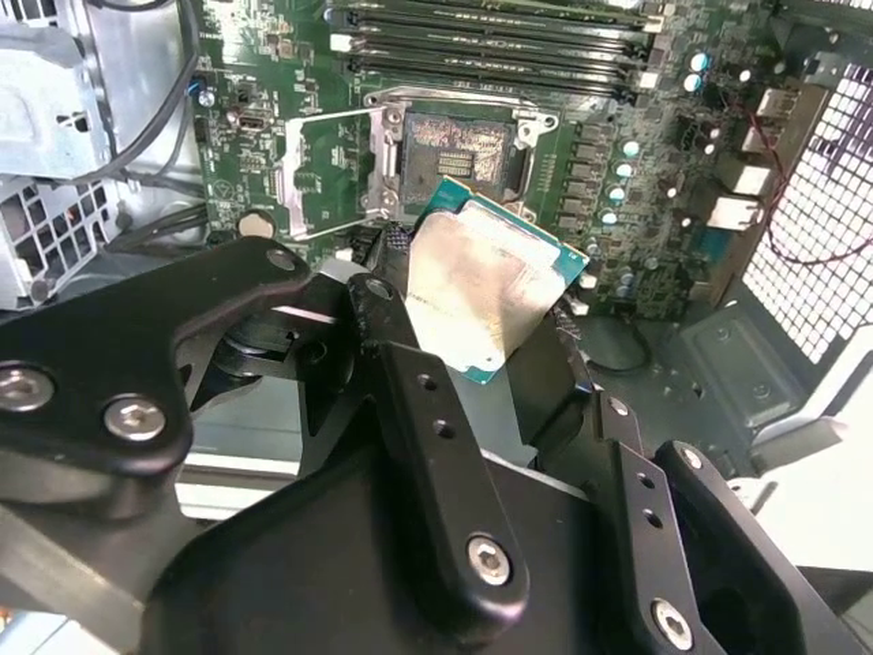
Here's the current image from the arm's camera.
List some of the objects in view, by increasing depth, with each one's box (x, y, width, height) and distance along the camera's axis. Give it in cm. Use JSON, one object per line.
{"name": "black cable", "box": [61, 0, 138, 184], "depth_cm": 25.2}
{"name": "thin red wire", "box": [748, 112, 125, 155], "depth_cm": 26.7}
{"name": "green computer motherboard", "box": [195, 0, 584, 319], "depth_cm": 29.0}
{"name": "black cable", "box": [587, 318, 66, 59], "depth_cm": 32.4}

